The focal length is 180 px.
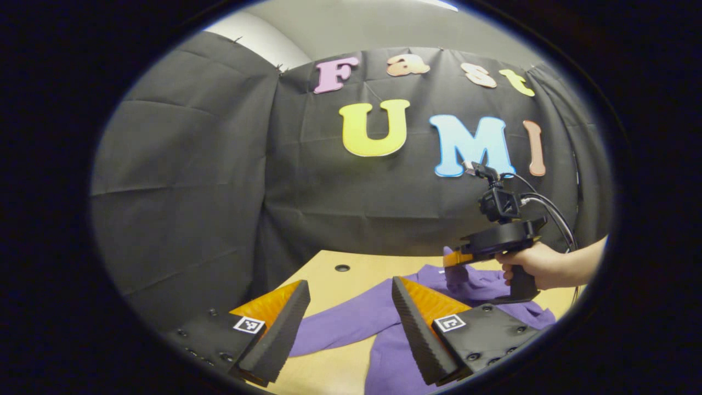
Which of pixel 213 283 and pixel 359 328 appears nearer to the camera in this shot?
pixel 359 328

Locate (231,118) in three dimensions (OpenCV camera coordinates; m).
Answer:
(-0.729, -0.580, 0.781)

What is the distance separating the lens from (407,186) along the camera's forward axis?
0.767 m

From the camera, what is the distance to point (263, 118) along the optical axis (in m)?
1.042

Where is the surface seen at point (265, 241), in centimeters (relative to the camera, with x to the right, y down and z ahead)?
(-58.1, 30.5, 107.3)

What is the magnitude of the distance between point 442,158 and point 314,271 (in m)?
0.750

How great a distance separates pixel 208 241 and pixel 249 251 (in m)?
0.301

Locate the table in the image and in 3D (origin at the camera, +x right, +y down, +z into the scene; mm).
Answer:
(329, 277), at (-70, 287, 535)

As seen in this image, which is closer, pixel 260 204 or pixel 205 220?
pixel 205 220

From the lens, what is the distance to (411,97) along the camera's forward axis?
0.756m

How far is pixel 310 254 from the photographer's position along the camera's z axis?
968 mm

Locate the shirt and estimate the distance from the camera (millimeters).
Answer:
[384, 312], 339 millimeters

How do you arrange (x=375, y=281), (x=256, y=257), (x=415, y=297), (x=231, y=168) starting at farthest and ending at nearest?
(x=256, y=257) → (x=231, y=168) → (x=375, y=281) → (x=415, y=297)

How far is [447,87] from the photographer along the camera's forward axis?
65.8 cm

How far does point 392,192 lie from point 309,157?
1.697 feet

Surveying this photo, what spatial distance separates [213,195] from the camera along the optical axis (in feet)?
2.362

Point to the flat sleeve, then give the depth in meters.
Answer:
(340,328), 0.285 meters

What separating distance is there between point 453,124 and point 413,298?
2.855ft

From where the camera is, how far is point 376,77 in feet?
2.666

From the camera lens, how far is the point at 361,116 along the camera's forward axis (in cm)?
84.5
